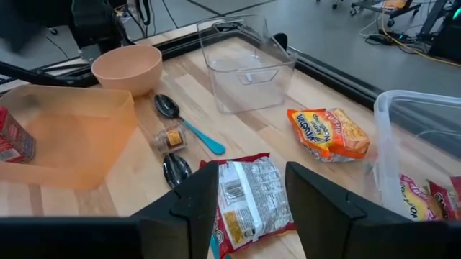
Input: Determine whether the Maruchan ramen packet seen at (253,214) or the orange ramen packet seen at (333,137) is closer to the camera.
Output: Maruchan ramen packet
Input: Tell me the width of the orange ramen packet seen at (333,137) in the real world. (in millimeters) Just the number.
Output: 107
